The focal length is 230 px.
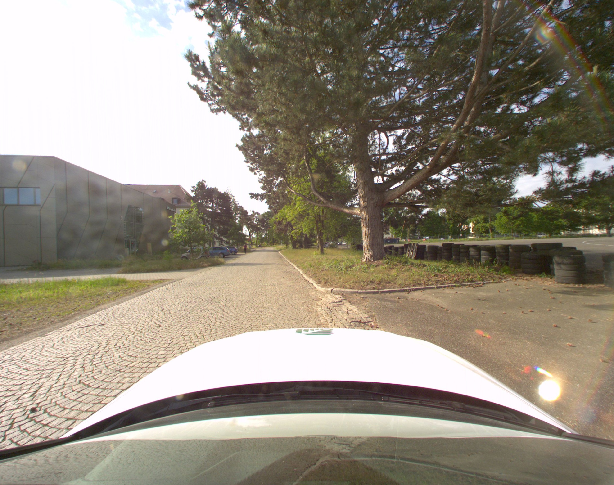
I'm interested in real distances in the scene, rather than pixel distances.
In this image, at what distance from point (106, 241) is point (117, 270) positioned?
16.9m

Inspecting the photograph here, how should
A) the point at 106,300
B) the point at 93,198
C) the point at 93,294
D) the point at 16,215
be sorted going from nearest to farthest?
the point at 106,300
the point at 93,294
the point at 16,215
the point at 93,198

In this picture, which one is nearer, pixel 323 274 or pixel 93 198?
pixel 323 274

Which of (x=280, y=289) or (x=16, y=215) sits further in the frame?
(x=16, y=215)

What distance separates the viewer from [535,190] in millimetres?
8705

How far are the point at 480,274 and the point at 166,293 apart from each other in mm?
10530

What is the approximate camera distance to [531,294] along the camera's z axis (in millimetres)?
5612

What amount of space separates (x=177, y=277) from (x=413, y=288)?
11383 millimetres

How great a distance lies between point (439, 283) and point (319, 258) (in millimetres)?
10169

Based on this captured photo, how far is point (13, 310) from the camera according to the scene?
617 centimetres

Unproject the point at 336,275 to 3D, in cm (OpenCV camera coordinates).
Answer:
(95, 125, 854)

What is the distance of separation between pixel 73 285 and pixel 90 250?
21.0 metres

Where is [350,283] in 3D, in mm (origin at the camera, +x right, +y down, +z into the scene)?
(1228, 1305, 7137)

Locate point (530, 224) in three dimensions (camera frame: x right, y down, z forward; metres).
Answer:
(71.92, -5.35, 75.57)

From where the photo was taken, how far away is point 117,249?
96.8ft

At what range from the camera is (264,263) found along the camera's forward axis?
18.3 meters

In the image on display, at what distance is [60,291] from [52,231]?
63.6 feet

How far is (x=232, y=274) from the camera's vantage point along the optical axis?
12272mm

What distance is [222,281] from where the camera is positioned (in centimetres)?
998

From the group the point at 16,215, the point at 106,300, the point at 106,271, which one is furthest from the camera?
the point at 16,215

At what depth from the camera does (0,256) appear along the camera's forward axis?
2045 centimetres

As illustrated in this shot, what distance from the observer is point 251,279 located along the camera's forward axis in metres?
9.98
